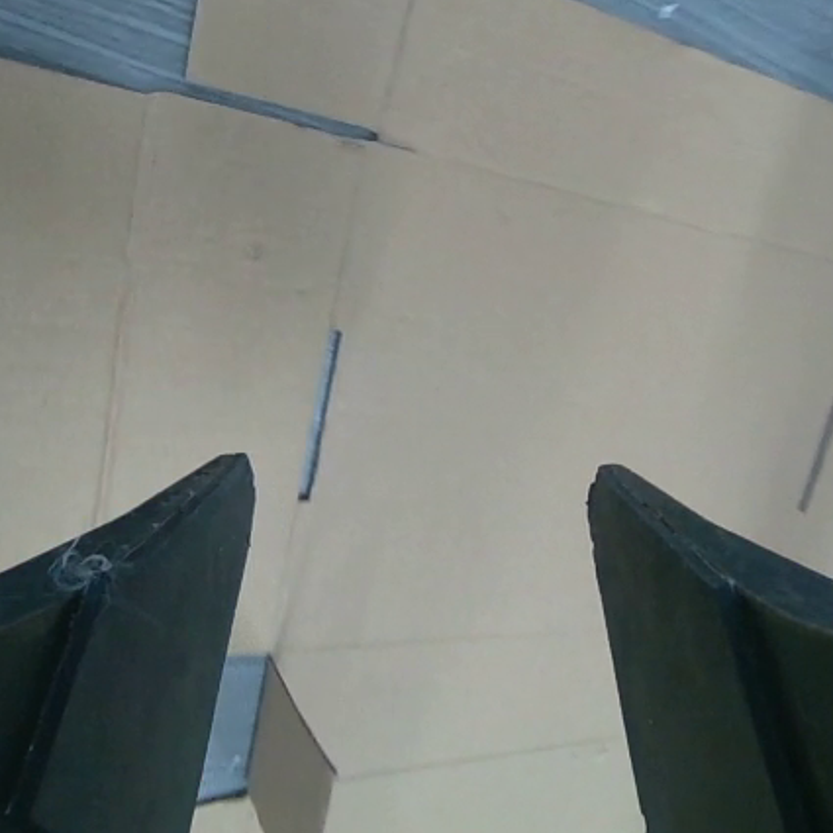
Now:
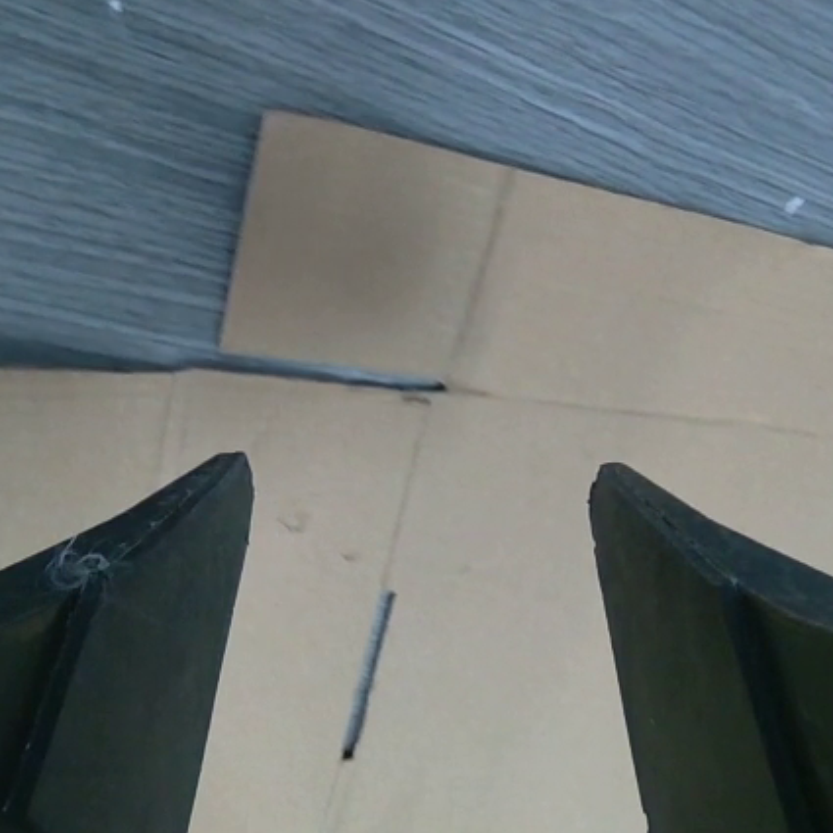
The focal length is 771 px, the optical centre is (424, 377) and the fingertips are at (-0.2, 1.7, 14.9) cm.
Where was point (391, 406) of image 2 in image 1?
[331, 150]
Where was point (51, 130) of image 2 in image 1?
out of view
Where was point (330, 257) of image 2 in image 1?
[276, 7]
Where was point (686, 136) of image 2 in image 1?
out of view
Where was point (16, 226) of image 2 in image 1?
out of view
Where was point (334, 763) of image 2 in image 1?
[293, 500]
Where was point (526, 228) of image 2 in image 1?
out of view
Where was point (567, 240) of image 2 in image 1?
[474, 12]
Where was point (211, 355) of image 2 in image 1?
[178, 84]
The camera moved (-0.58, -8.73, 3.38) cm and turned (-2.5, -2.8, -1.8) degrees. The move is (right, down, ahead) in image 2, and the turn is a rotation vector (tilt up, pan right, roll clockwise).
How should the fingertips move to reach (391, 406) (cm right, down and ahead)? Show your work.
Same point in image 1: (331, 150)
Lens distortion: small
With the camera's turn undone = (331, 150) rotated by (2.5, 2.8, 1.8) degrees = (376, 112)
Shift in y = 112 − 406 = -294 px
Pixels from centre = 112 − 377 = -265 px
Depth = (focal length × move down − pixels from centre × move ahead) / shift = (771 × (-8.73) − (-265) × 3.38) / (-294) = (-6730.83 − (-895.7)) / (-294) = -5835.13 / (-294) = 19.8 cm
Right of the camera = (x − centre x) × depth / focal length = (391 − 424) × 19.8 / 771 = -0.8 cm
Down from the camera = (y − centre y) × depth / focal length = (406 − 377) × 19.8 / 771 = 0.7 cm
Offset = (right, down, depth) − fingertips = (-0.8, 0.7, 19.8) − (-0.2, 1.7, 14.9) = (-0.6, -1.0, 4.9) cm
Between the fingers? no
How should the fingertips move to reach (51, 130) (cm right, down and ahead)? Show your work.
Same point in image 1: out of view, so can't triangulate
Depth ≈ 15.0 cm
Right of the camera = (x − centre x) × depth / focal length = (51 − 424) × 15.0 / 771 = -7.3 cm
Down from the camera = (y − centre y) × depth / focal length = (130 − 377) × 15.0 / 771 = -4.8 cm
Offset = (right, down, depth) − fingertips = (-7.3, -4.8, 15.0) − (-0.2, 1.7, 14.9) = (-7.1, -6.5, 0.1) cm
Between the fingers? no
